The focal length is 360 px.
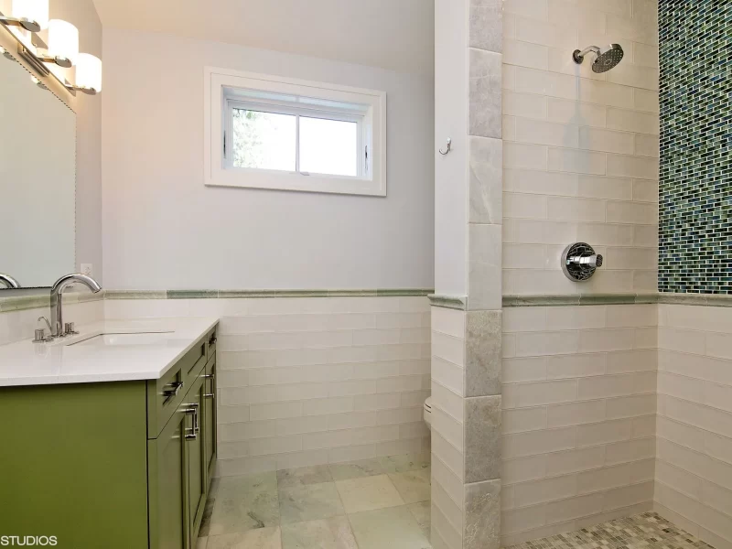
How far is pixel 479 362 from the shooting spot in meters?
1.35

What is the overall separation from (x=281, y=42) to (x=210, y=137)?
691mm

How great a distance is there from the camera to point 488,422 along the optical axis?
1356 mm

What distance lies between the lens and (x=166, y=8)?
185 centimetres

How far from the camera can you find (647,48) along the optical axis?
165 cm

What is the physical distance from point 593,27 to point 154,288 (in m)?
2.48

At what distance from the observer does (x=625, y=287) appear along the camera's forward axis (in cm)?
162

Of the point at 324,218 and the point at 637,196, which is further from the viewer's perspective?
the point at 324,218

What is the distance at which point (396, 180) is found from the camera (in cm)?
238

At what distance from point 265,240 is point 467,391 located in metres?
1.42

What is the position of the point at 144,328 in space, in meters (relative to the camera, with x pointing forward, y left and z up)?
(1.71, 1.05, -0.26)

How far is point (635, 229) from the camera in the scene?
1.63 metres

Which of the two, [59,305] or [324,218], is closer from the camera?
[59,305]

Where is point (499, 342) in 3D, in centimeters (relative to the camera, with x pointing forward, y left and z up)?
(137, -51, -26)

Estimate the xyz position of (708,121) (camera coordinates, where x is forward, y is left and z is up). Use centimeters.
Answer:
(149, -142, 63)

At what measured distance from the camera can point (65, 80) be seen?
60.4 inches

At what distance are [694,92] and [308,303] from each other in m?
2.11

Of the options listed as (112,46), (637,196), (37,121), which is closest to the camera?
(37,121)

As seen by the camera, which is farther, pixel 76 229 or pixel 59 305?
pixel 76 229

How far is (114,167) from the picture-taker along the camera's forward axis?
1.96 metres

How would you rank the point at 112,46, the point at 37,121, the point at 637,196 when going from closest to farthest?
1. the point at 37,121
2. the point at 637,196
3. the point at 112,46

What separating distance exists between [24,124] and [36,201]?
28 cm

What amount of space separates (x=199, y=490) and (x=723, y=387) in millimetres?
2143
